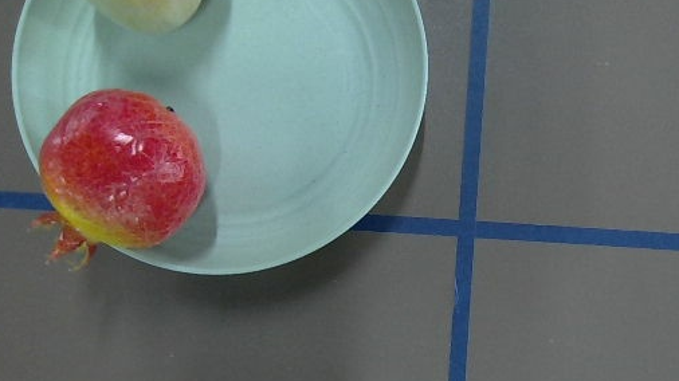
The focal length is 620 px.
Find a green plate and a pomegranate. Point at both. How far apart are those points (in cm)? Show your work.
Green plate: pixel (294, 74), depth: about 36.9 cm
Pomegranate: pixel (121, 160), depth: about 29.3 cm
Gap across the image: about 9.4 cm
Depth gap = 36.9 - 29.3 = 7.6 cm
Total distance = sqrt(gap across the image^2 + depth gap^2) = sqrt(9.4^2 + 7.6^2) = 12.1 cm
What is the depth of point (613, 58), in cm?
37.8
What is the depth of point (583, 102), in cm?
37.7
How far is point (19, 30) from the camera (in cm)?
34.1
